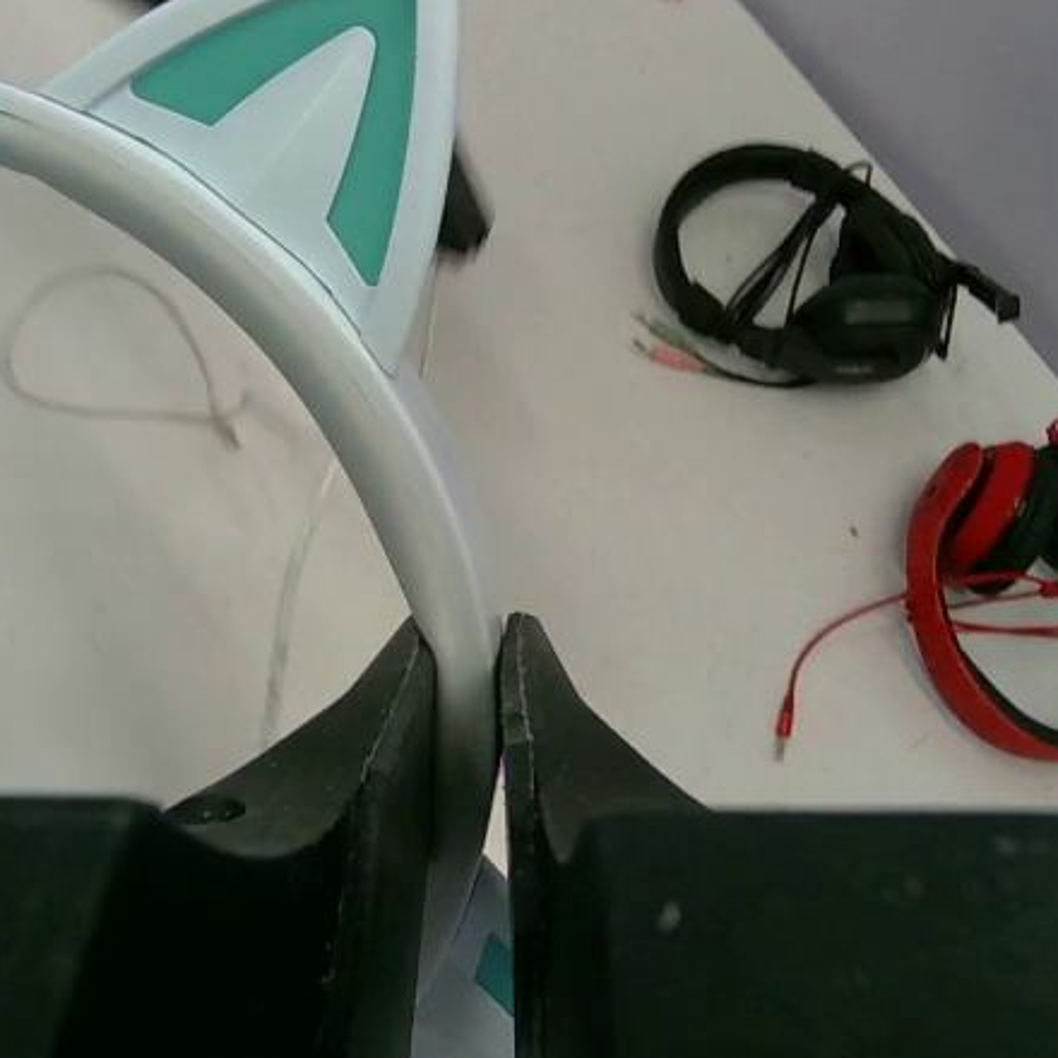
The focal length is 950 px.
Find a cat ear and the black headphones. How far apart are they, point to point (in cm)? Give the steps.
Cat ear: pixel (292, 78), depth ~ 11.2 cm
Black headphones: pixel (881, 318), depth ~ 55.3 cm
Difference in the image plane ~ 25.3 cm
Depth difference = 55.3 - 11.2 = 44.1 cm
Straight-line distance = sqrt(difference in the image plane**2 + depth difference**2) = sqrt(25.3**2 + 44.1**2) = 50.8 cm
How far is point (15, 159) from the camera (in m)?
0.111
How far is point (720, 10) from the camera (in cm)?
74.6
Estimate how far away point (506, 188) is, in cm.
63.3
